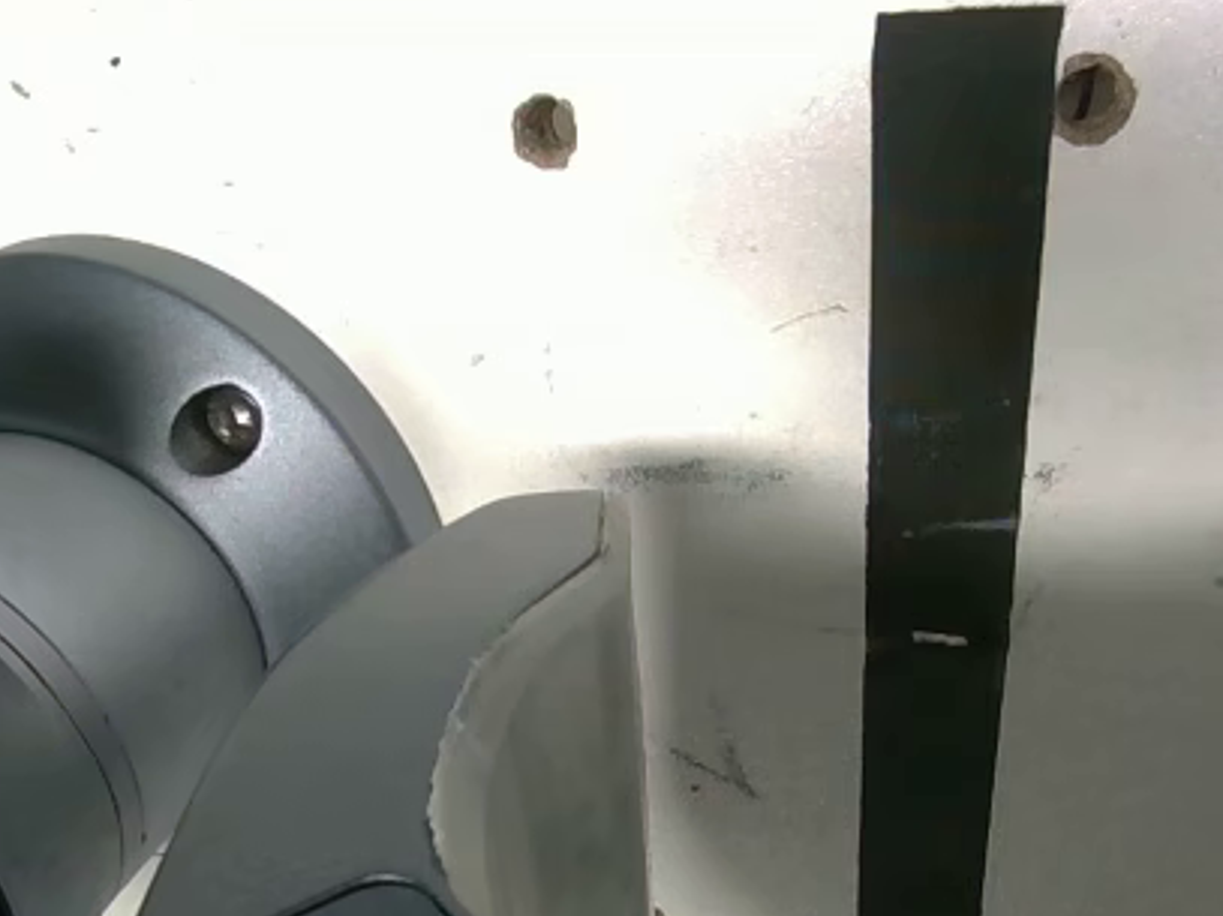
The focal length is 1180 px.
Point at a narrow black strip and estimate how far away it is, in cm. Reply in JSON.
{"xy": [963, 79], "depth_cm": 13.1}
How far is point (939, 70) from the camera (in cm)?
13.1
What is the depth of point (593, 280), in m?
0.155
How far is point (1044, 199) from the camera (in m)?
0.135
